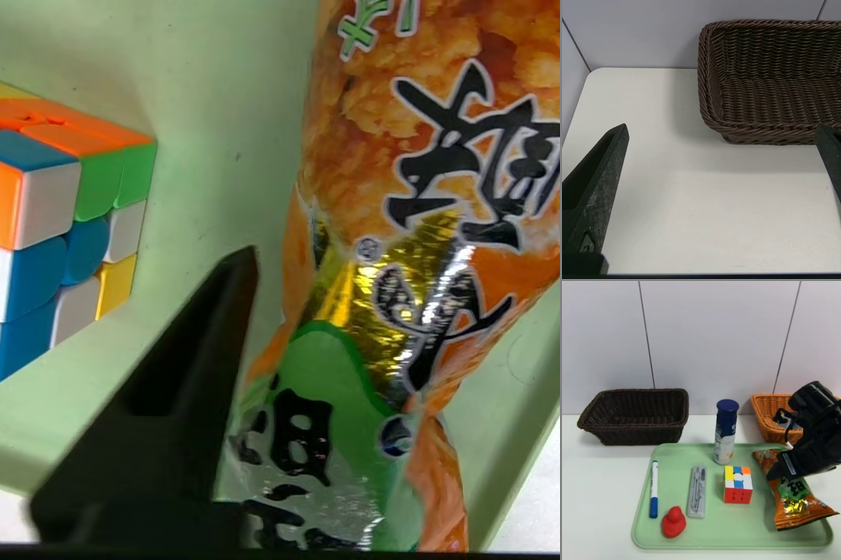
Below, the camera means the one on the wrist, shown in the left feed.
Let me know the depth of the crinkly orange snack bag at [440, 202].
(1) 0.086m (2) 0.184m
(1) 0.086m
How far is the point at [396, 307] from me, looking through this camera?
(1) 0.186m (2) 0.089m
(2) 0.089m
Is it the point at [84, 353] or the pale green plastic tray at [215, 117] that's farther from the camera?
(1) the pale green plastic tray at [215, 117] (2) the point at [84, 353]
(2) the point at [84, 353]
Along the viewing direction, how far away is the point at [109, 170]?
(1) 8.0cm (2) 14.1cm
(2) 14.1cm
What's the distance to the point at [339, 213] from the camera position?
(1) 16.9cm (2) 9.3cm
(2) 9.3cm
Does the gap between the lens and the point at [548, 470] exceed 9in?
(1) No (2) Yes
(1) No
